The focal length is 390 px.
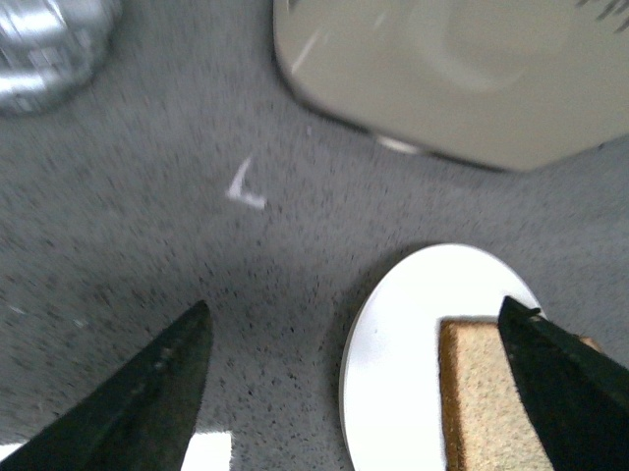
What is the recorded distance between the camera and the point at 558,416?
8.1 centimetres

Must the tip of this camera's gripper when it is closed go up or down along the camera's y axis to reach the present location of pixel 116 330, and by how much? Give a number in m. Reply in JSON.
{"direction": "down", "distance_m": 0.022}

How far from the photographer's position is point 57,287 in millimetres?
170

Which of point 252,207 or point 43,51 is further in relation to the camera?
point 252,207

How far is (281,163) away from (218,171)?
39 mm

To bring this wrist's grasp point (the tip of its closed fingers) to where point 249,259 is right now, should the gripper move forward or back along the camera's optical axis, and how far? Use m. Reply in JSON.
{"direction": "forward", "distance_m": 0.110}

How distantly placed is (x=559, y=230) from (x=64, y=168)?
14.64 inches

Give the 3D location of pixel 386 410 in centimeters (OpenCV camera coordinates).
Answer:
(4.1, 9.5, 21.8)

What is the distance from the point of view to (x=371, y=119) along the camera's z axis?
0.241 m

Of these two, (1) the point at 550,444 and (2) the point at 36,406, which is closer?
(1) the point at 550,444

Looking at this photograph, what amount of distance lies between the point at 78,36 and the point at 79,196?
69 millimetres

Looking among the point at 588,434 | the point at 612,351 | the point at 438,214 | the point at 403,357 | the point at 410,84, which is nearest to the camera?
the point at 588,434

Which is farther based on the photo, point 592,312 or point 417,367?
point 592,312

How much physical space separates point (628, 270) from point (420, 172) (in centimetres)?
25.7

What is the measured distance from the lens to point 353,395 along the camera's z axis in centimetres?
21.1

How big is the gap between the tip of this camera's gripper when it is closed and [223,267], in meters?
0.118

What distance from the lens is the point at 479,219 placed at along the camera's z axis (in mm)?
301

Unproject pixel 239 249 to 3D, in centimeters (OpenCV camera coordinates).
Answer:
(-4.0, 0.5, 21.1)

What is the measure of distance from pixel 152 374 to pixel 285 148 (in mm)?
187

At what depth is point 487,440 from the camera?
0.735 feet

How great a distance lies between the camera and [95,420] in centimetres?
6.3

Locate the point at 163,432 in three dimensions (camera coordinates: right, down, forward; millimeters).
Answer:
(-30, 38, 77)

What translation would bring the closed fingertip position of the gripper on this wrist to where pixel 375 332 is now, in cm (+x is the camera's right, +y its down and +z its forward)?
(2.6, 3.4, 12.6)

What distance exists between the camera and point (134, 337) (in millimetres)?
178

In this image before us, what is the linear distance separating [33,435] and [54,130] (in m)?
0.134

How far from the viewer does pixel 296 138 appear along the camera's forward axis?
24.6cm

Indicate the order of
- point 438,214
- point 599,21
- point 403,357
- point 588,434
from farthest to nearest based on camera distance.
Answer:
point 438,214, point 403,357, point 599,21, point 588,434
